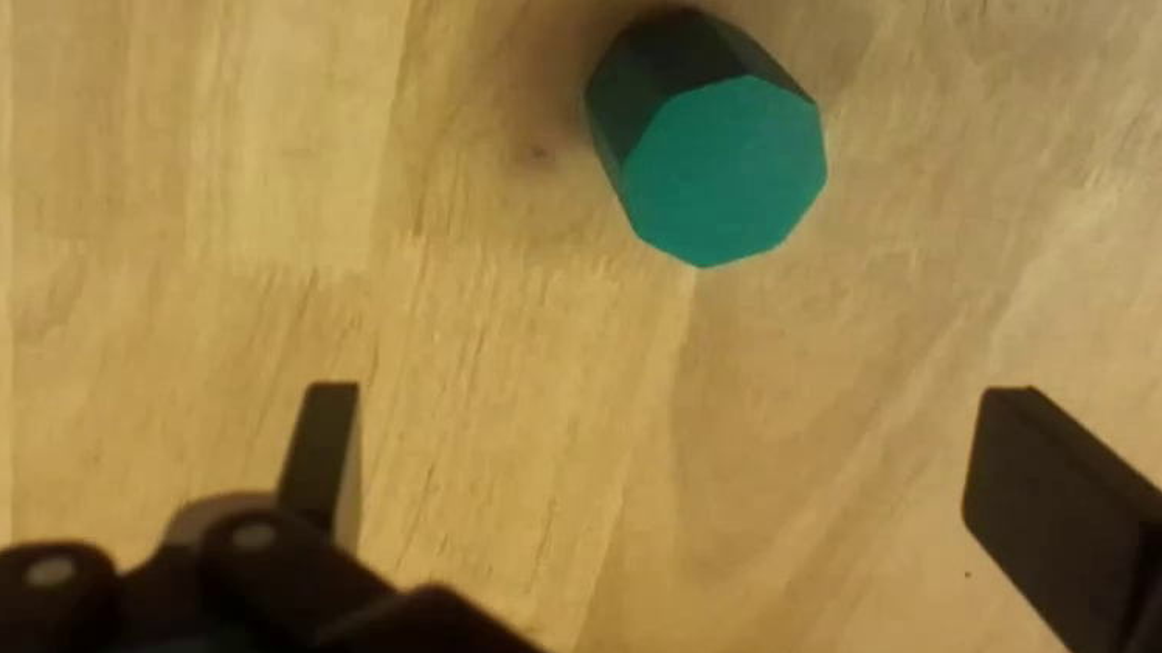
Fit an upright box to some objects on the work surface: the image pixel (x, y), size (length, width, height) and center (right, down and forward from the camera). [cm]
- green octagonal block: [712, 154]; [3.8, 3.7, 3.9]; [2.2, -4.0, 22.5] cm

